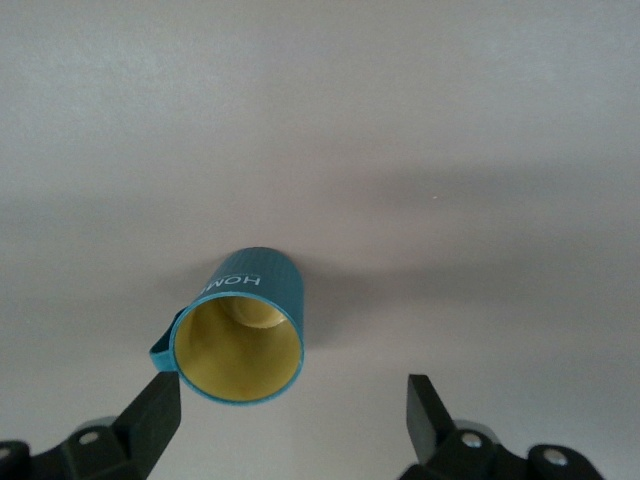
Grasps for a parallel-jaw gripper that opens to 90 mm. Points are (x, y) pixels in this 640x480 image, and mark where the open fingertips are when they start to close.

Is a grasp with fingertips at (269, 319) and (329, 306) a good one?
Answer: Yes

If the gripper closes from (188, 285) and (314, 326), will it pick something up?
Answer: Yes

